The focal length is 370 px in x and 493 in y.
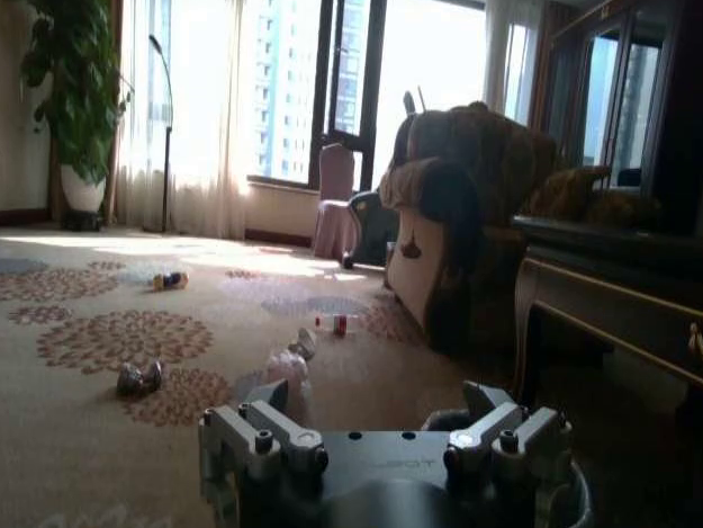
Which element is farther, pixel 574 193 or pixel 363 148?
pixel 363 148

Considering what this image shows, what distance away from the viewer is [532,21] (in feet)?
13.469

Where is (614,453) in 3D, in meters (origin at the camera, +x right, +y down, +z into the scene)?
(0.798, 0.430, 1.092)

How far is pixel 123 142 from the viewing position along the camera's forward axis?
12.326 ft

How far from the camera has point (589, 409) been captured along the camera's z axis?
135.5 centimetres

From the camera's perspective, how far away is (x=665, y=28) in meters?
2.710

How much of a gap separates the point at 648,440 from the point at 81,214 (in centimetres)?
387.6

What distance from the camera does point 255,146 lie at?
406.8 centimetres

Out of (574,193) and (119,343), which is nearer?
(119,343)

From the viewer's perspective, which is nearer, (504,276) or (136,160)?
(504,276)

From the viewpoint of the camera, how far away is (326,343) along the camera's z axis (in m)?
1.586

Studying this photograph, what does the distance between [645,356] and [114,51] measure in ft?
13.212

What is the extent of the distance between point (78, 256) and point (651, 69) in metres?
4.366

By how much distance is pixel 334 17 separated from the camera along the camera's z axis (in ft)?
13.171

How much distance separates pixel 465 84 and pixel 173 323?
3.831 metres

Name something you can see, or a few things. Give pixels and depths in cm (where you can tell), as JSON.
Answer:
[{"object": "white plastic wad", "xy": [289, 369]}, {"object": "red-capped bottle", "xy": [334, 325], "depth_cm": 173.6}]

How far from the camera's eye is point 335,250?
363.6 centimetres

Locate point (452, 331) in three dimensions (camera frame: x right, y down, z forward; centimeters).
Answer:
(46.9, 23.5, 168.7)
